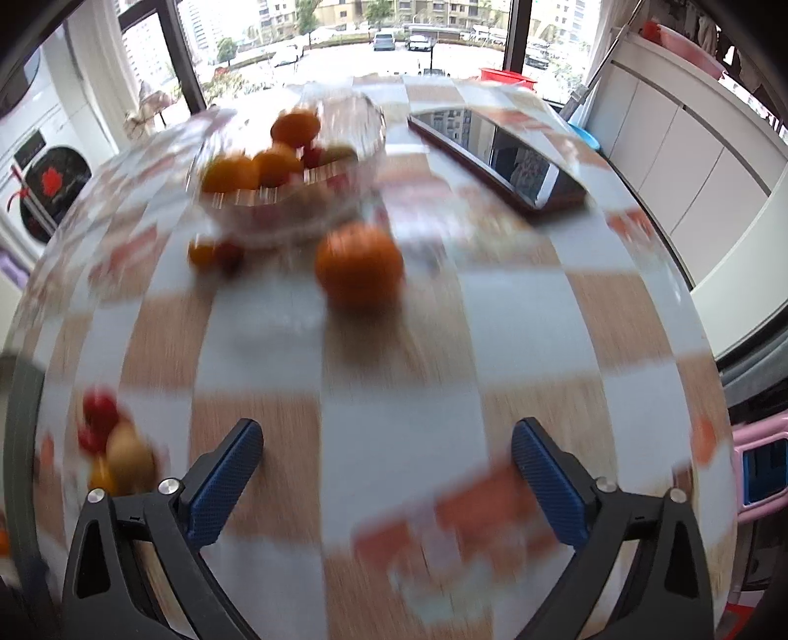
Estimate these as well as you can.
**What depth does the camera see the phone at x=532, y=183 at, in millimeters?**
177 mm.

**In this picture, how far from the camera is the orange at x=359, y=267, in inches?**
4.9 in.

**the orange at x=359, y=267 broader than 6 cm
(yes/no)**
No.

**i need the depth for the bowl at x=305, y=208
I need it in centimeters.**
14.5 cm.

